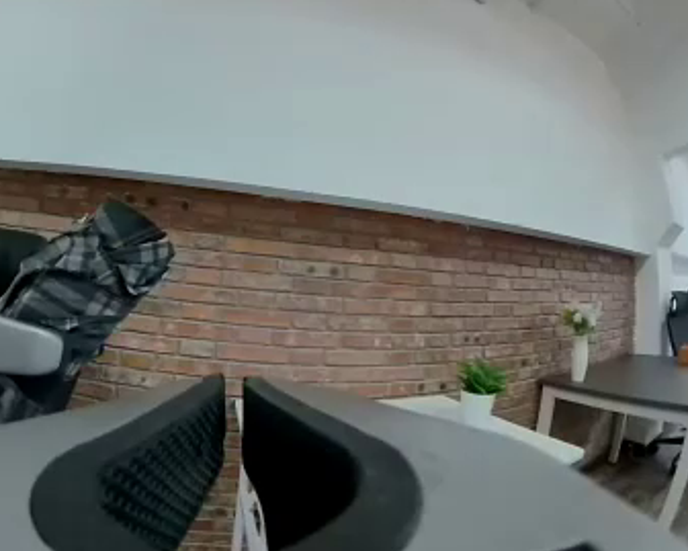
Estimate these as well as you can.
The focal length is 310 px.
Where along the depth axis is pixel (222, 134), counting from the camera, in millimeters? 911 mm.
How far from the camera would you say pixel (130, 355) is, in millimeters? 924 mm.
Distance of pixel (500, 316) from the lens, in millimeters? 1589 mm.
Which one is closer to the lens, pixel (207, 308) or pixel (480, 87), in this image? Pixel (207, 308).
